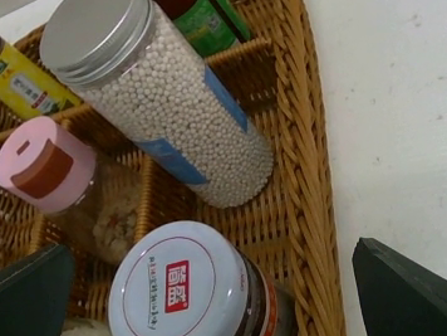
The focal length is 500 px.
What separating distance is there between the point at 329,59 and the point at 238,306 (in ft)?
0.753

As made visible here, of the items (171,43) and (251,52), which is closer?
(171,43)

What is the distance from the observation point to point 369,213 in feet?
0.940

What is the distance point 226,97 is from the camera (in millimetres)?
277

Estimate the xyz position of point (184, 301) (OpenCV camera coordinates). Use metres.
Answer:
(-0.015, 0.052, 0.191)

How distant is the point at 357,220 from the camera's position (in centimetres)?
28.8

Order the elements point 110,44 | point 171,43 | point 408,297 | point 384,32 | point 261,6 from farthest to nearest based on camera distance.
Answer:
point 261,6
point 384,32
point 171,43
point 110,44
point 408,297

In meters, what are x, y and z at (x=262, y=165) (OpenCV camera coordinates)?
(0.025, -0.001, 0.311)

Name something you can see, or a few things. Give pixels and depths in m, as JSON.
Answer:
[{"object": "white-lidded jar", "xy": [189, 297], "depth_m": 0.191}]

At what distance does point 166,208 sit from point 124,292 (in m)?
0.108

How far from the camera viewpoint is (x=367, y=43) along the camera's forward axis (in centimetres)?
35.2

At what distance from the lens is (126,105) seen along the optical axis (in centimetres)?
23.8

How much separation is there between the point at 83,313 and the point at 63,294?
0.215 m

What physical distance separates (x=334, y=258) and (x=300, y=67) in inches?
4.32

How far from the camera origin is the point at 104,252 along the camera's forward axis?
319 millimetres

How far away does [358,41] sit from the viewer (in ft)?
1.170

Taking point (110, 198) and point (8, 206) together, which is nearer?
point (110, 198)

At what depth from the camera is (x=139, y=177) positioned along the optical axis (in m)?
0.322
